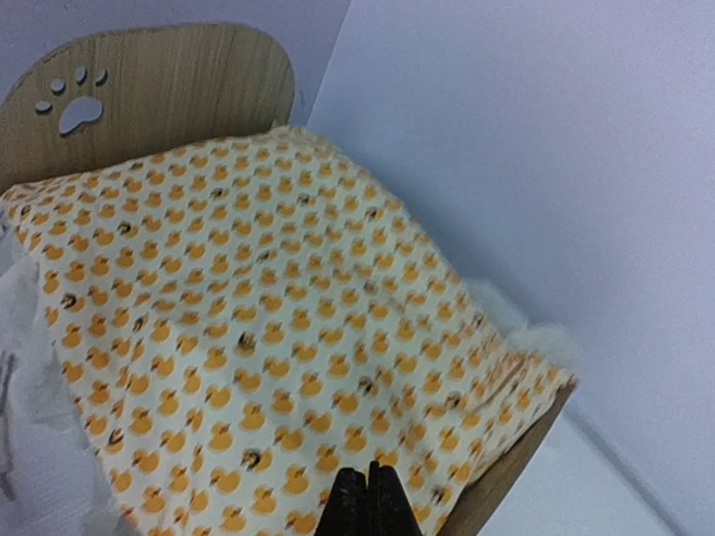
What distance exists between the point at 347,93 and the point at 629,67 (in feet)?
1.547

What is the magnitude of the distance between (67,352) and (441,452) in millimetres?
261

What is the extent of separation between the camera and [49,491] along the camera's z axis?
0.277m

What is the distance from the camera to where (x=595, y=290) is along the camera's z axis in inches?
20.43

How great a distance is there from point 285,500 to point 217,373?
0.083m

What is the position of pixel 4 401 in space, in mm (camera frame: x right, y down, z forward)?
(-337, 127, 306)

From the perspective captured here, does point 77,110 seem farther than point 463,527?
Yes

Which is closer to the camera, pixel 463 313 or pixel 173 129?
pixel 463 313

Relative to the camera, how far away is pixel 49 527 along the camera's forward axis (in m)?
0.257

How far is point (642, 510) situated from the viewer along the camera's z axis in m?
0.465

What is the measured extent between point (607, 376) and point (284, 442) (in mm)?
505

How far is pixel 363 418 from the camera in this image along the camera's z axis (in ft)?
0.850

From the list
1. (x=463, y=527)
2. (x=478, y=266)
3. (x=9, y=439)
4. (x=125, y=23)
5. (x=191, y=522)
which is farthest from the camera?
(x=478, y=266)

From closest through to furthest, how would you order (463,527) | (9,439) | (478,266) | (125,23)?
1. (463,527)
2. (9,439)
3. (125,23)
4. (478,266)

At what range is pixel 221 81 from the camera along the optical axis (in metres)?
0.436

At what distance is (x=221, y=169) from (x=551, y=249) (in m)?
0.431

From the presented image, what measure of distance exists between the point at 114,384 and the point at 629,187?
1.828ft

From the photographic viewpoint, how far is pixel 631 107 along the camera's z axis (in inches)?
16.44

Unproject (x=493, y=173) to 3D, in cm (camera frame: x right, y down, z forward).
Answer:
(19.1, -13.3, 58.0)

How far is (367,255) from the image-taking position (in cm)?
35.8

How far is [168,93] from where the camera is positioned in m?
0.399

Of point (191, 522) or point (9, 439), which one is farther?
point (9, 439)

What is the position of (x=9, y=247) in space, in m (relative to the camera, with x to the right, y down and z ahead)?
(-0.296, -0.017, 0.288)
